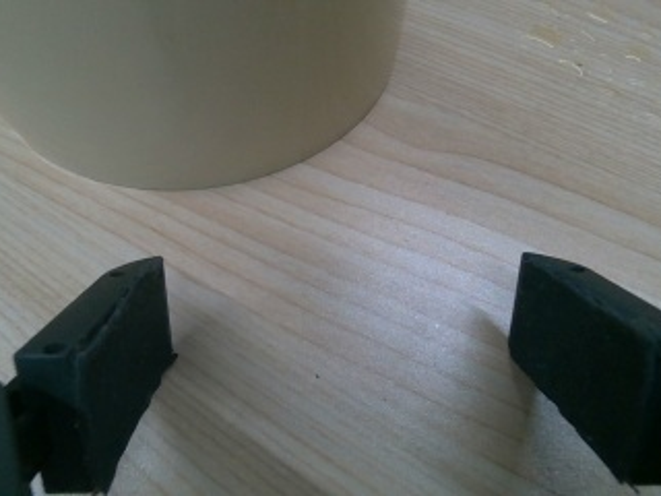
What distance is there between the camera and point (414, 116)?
13.7 cm

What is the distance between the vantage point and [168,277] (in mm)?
108

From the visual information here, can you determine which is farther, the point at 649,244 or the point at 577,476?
the point at 649,244

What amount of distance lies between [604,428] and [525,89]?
0.110 meters

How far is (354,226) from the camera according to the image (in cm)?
11.7

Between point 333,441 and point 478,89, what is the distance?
4.45 inches

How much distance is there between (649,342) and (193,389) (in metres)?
0.081

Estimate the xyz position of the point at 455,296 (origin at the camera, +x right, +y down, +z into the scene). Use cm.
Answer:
(3.0, 1.2, 10.9)

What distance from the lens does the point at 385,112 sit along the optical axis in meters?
0.137

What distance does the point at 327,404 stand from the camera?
0.095m

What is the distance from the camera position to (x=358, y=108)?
0.130 m

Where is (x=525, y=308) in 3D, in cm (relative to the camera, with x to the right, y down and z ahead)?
(3.6, 1.1, 8.5)

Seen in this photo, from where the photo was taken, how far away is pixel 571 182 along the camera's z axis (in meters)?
0.128

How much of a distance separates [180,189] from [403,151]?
0.063 metres

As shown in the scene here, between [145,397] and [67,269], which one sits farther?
[67,269]

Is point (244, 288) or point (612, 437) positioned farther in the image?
point (244, 288)

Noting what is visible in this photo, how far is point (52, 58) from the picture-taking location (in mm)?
84
